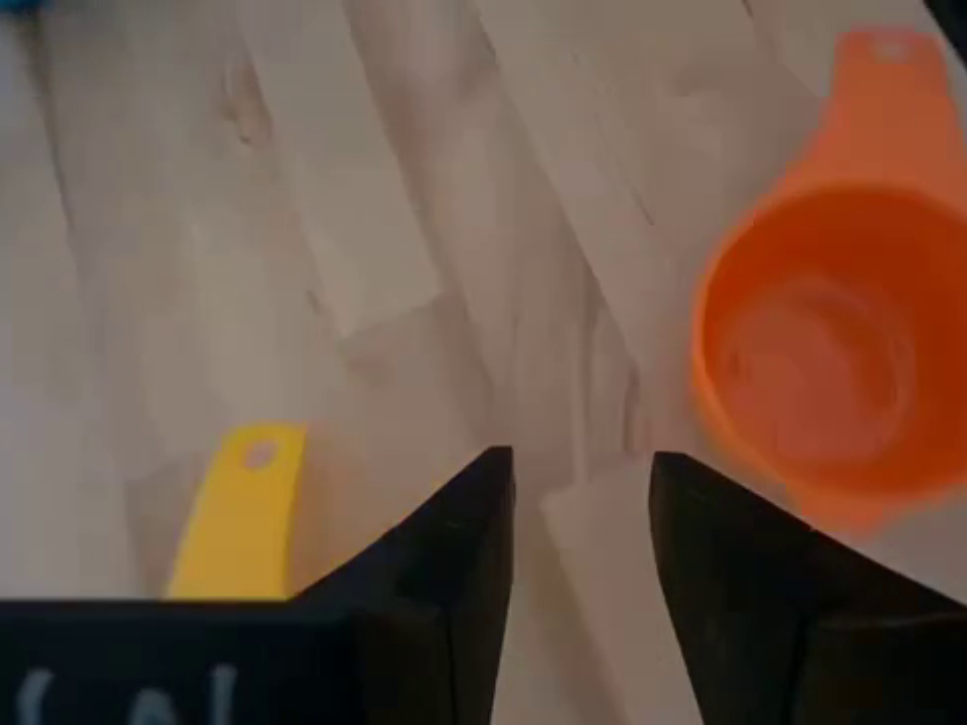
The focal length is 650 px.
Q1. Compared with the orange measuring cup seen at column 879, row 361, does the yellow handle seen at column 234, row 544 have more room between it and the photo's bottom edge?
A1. no

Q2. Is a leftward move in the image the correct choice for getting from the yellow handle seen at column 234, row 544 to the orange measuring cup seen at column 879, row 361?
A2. no

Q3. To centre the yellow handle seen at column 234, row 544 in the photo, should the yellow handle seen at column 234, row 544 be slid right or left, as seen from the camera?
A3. right

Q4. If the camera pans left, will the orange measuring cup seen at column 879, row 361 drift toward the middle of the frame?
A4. no

